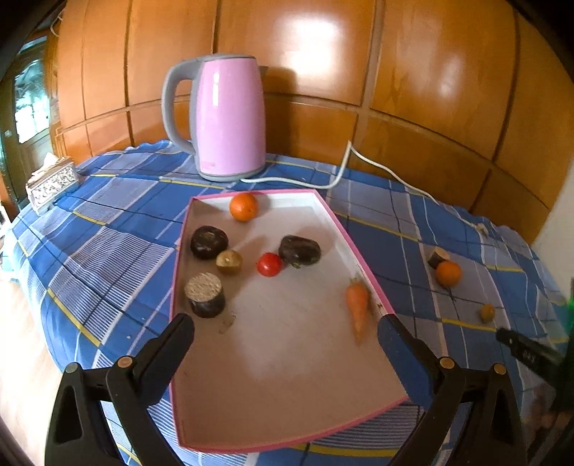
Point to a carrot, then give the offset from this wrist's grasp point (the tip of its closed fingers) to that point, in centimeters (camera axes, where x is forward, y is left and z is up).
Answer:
[357,306], offset (6.8, -7.0, -1.9)

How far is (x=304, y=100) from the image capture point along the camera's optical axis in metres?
0.431

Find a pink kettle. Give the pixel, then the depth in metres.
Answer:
(229, 118), 0.318 metres

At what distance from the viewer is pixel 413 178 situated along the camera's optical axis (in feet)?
1.548

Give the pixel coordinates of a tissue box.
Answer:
(51, 182)

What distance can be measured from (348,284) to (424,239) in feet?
0.687

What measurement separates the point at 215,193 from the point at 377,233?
10.98 inches

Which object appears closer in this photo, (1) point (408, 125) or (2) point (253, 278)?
(2) point (253, 278)

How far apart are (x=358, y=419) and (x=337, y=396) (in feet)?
0.114

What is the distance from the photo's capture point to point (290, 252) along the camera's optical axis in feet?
0.743

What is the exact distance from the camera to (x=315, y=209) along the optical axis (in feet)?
1.064

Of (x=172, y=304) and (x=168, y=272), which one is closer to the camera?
(x=172, y=304)

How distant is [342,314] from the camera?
20.5 cm

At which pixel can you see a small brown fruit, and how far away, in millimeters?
(229,261), 218 millimeters

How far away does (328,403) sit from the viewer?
0.142 metres

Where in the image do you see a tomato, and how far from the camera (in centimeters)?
(269, 264), 22.1 centimeters

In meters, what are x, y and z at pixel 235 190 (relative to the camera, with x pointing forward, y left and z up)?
(0.365, 0.085, 0.102)

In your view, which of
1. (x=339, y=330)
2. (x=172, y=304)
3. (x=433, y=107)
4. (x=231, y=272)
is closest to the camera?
(x=172, y=304)

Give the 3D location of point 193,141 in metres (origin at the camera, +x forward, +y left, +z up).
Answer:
(0.351, 0.172, 0.202)

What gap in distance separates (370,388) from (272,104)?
568 mm

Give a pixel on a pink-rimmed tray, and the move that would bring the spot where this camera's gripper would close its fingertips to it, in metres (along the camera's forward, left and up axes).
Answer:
(362, 267), offset (0.090, -0.081, 0.016)

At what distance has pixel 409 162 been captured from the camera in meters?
0.449

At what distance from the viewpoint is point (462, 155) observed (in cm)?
38.1
